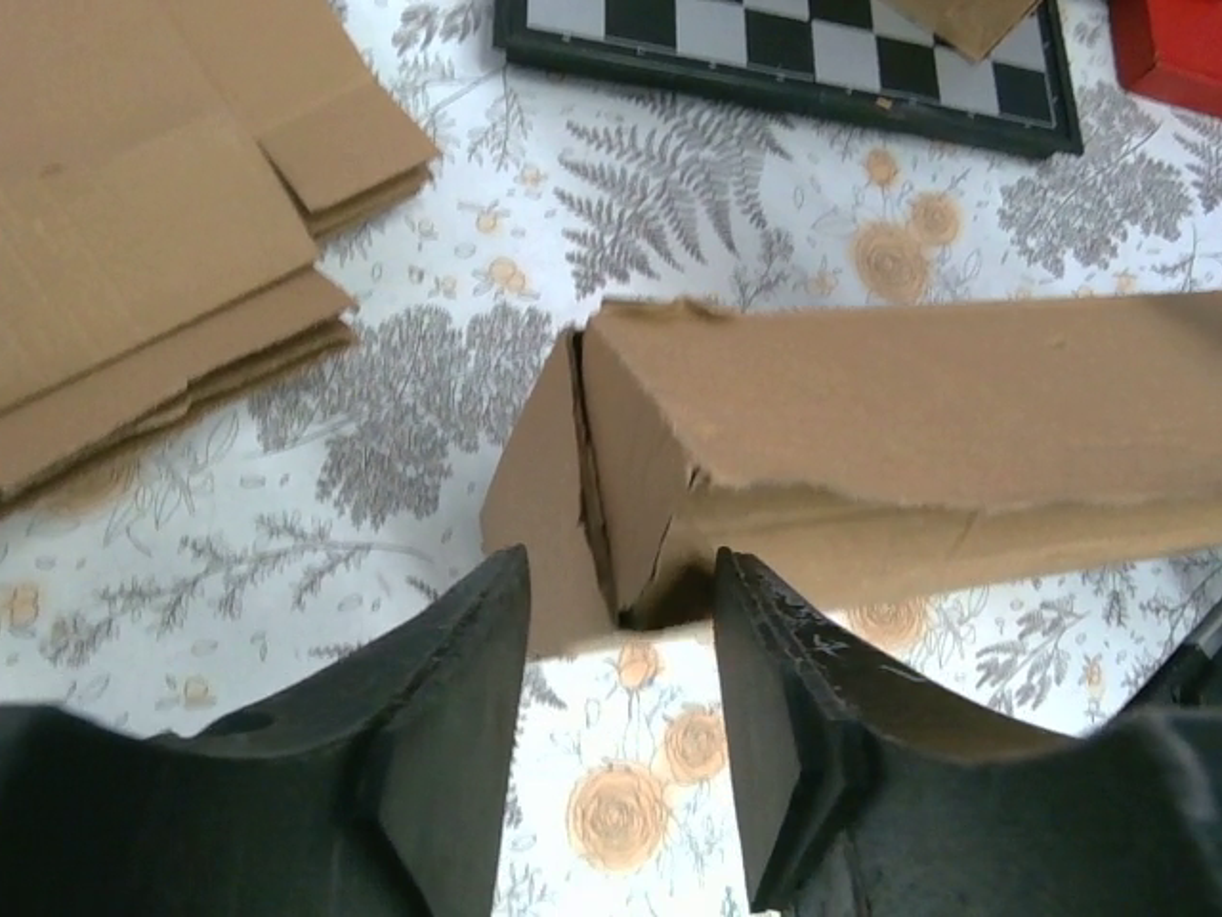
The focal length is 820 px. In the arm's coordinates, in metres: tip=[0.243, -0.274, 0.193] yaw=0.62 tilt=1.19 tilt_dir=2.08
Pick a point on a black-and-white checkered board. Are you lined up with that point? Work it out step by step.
Black-and-white checkered board: pixel (827, 58)
Spot straight below the gripper: (620, 570)
Gap right in the image: about 0.143 m
Gap up in the image: about 0.292 m
Image right, in the arm's axes = (cos(yaw), sin(yaw)) = (cos(0.62), sin(0.62)) = (0.814, 0.581)
Image up, in the arm's axes = (-sin(yaw), cos(yaw)) = (-0.581, 0.814)
Move = gap right * image right + gap up * image up = 0.143 * (0.814, 0.581) + 0.292 * (-0.581, 0.814) = (-0.053, 0.321) m
Goal = tip + move = (0.243, -0.274) + (-0.053, 0.321) = (0.190, 0.047) m
Length of the move = sqrt((-0.053)^2 + 0.321^2) = 0.325 m
Lined up (within 0.02 m)? 0.325 >= 0.02, so no
